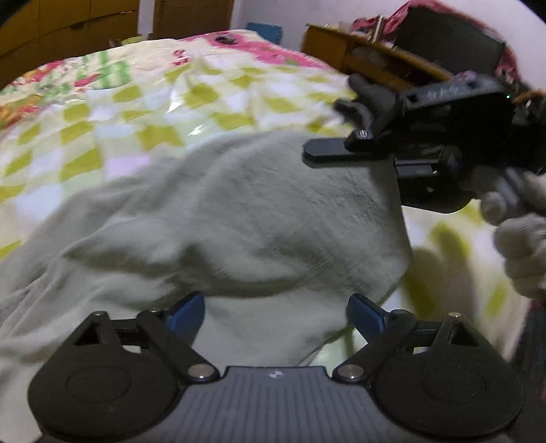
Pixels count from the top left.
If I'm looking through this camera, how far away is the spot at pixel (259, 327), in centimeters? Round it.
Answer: 14 centimeters.
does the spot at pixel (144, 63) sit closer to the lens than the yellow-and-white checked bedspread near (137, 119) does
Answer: No.
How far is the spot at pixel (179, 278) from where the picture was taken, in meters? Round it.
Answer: Approximately 0.14 meters.
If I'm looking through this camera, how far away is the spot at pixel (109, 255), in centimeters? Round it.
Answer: About 14 centimeters from the camera.
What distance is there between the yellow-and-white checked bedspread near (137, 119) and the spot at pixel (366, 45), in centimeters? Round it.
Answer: Approximately 126 centimeters.
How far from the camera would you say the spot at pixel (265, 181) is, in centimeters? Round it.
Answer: Roughly 15 centimeters from the viewpoint.
